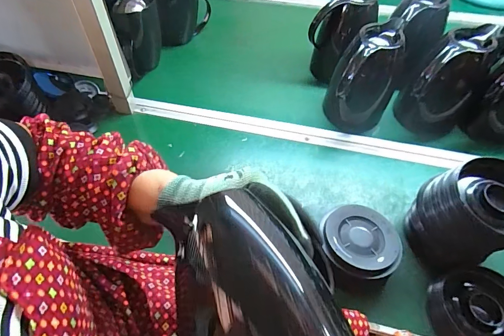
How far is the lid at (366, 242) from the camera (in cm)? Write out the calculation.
Edges: (324, 243), (402, 243)
Actual size ≈ 12.1 cm
Size in pixels = 402 - 324 = 78 px
Focal length ≈ 330 px
Depth = focal length · actual size / size in pixels = 330 · 12.1 / 78 = 51.2 cm
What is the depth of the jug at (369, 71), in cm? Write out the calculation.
Edges: (388, 21), (344, 132)
Actual size ≈ 24.6 cm
Size in pixels = √((388 - 344)² + (132 - 21)²) = 119 px
Depth = focal length · actual size / size in pixels = 330 · 24.6 / 119 = 68.2 cm
